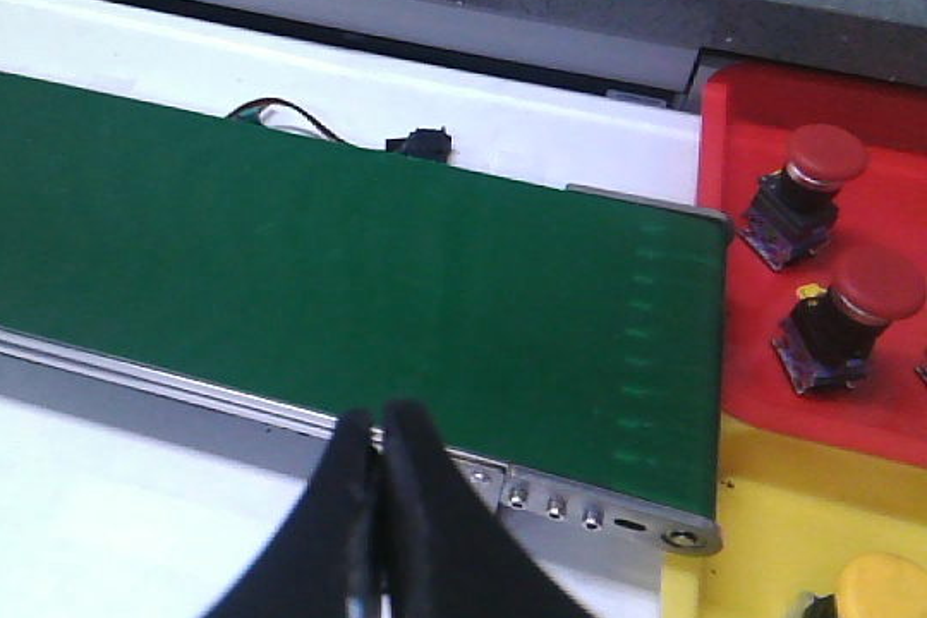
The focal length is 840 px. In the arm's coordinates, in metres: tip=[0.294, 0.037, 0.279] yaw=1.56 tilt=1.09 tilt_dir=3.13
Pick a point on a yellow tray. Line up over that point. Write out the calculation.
Yellow tray: pixel (802, 507)
Where the gripper would land: below the picture
Error right in the picture: about 0.181 m
Error up in the picture: about 0.110 m
Picture right, in the arm's axes = (cos(yaw), sin(yaw)) = (cos(1.56), sin(1.56)) = (0.011, 1.000)
Picture up, in the arm's axes = (-sin(yaw), cos(yaw)) = (-1.000, 0.011)
Move = error right * picture right + error up * picture up = 0.181 * (0.011, 1.000) + 0.110 * (-1.000, 0.011) = (-0.108, 0.182) m
New position = tip + move = (0.294, 0.037) + (-0.108, 0.182) = (0.186, 0.219) m
Length of the move = sqrt((-0.108)^2 + 0.182^2) = 0.212 m
Lined up already (within 0.02 m)? 0.212 >= 0.02, so no
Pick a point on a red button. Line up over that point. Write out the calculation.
Red button: pixel (879, 280)
Where the gripper would land: below the picture
Error right in the picture: about 0.209 m
Error up in the picture: about 0.175 m
Picture right, in the arm's axes = (cos(yaw), sin(yaw)) = (cos(1.56), sin(1.56)) = (0.011, 1.000)
Picture up, in the arm's axes = (-sin(yaw), cos(yaw)) = (-1.000, 0.011)
Move = error right * picture right + error up * picture up = 0.209 * (0.011, 1.000) + 0.175 * (-1.000, 0.011) = (-0.173, 0.211) m
New position = tip + move = (0.294, 0.037) + (-0.173, 0.211) = (0.121, 0.248) m
Length of the move = sqrt((-0.173)^2 + 0.211^2) = 0.273 m
Lined up already (within 0.02 m)? 0.273 >= 0.02, so no
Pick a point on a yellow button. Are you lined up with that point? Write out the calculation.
Yellow button: pixel (883, 587)
Where the gripper would land: below the picture
Error right in the picture: about 0.162 m
Error up in the picture: about 0.049 m
Picture right, in the arm's axes = (cos(yaw), sin(yaw)) = (cos(1.56), sin(1.56)) = (0.011, 1.000)
Picture up, in the arm's axes = (-sin(yaw), cos(yaw)) = (-1.000, 0.011)
Move = error right * picture right + error up * picture up = 0.162 * (0.011, 1.000) + 0.049 * (-1.000, 0.011) = (-0.047, 0.163) m
New position = tip + move = (0.294, 0.037) + (-0.047, 0.163) = (0.247, 0.200) m
Length of the move = sqrt((-0.047)^2 + 0.163^2) = 0.170 m
Lined up (within 0.02 m)? 0.170 >= 0.02, so no
